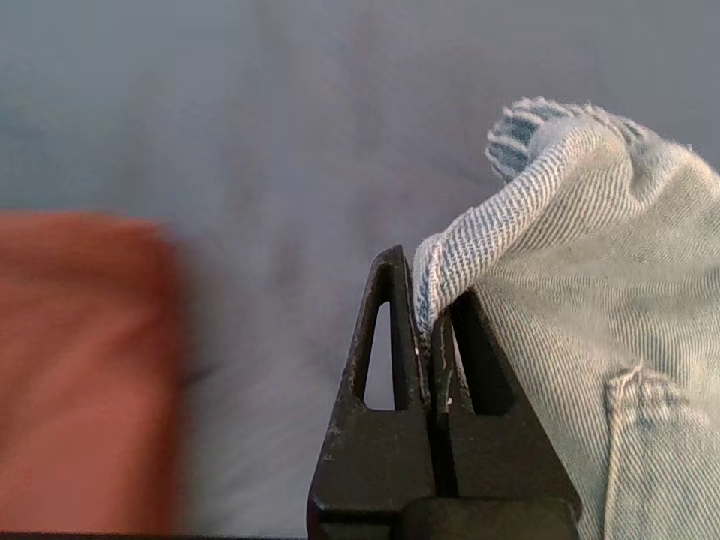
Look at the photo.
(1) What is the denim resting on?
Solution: A grayish surface
(2) distance from the jeans near <637, 262> to the surface at <205, 204>? Reply in plain English.
Solution: Roughly 219 mm in a straight line.
(3) What's the distance to the surface at <319, 208> from the camera position? Reply in plain English.
Solution: Roughly 277 mm.
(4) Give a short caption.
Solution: Robot gripper pinching denim fabric
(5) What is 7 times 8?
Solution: It's 56
(6) How far is the jeans near <637, 262> from where the picture was taken? Reply in plain English.
Solution: 198 mm, roughly.
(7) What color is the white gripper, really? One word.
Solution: Black
